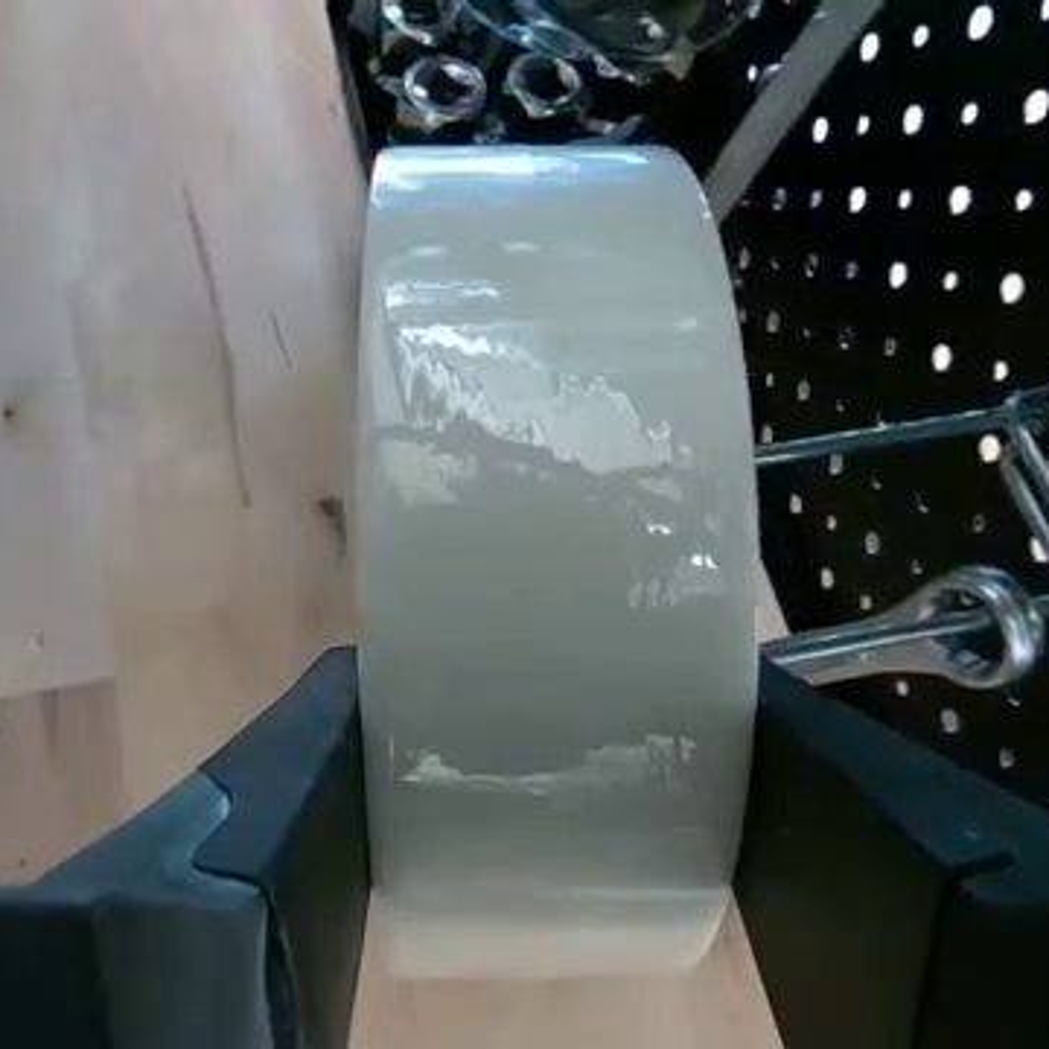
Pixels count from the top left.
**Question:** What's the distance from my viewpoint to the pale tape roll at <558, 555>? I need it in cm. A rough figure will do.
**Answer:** Approximately 8 cm

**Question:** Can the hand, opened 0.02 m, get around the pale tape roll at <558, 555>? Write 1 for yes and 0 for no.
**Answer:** 0

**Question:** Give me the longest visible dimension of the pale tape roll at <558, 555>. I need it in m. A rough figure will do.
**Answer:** Approximately 0.09 m

